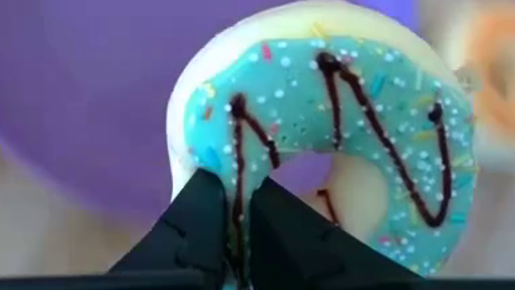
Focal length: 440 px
To centre the small orange donut at 499,46 in the shot, which way should the camera pan, left or right?
Right
Scanning the image from left to right, is the small orange donut at 499,46 passed before the cream donut at 318,79?
No
If pixel size alone were used to judge real size, would that method underestimate or overestimate the cream donut at 318,79 relative to the small orange donut at 499,46?
Overestimate
